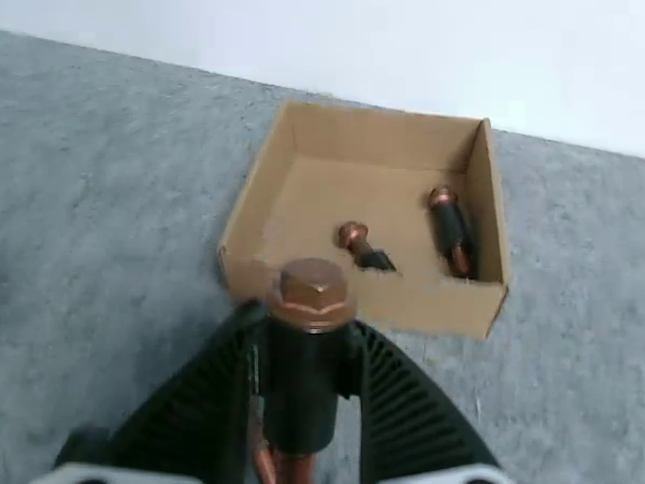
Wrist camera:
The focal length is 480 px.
Operator: Checking: how far is the cardboard box at (286, 153) from my camera right now? (in millimetres) No need to be exact.
Robot: 362mm
Operator: Which one's nearer, the point at (363, 225) or the black sleeve at (304, 376)?
Robot: the black sleeve at (304, 376)
Operator: Which one is more distant from the lens: the point at (298, 347) or the point at (44, 385)?
Robot: the point at (44, 385)
Operator: How far is the cardboard box at (286, 153) away from the point at (363, 225)? (in millimetres) No need to be exact.
Robot: 91mm
